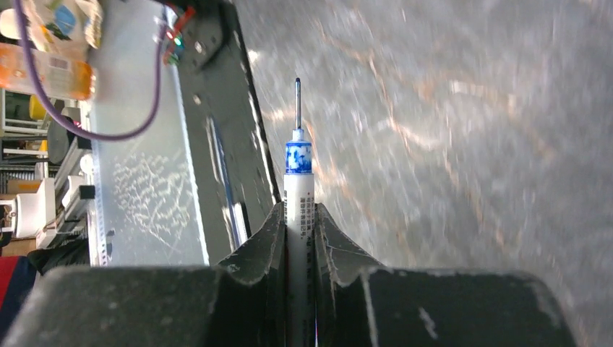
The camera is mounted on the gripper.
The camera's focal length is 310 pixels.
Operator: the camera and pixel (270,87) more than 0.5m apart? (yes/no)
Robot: no
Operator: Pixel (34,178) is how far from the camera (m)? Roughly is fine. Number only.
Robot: 2.92
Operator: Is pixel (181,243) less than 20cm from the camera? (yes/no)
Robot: no
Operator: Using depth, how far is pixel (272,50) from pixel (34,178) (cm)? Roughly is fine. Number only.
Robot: 366
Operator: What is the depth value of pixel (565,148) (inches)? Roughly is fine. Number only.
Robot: 5
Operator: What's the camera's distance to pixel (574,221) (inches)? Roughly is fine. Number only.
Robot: 5
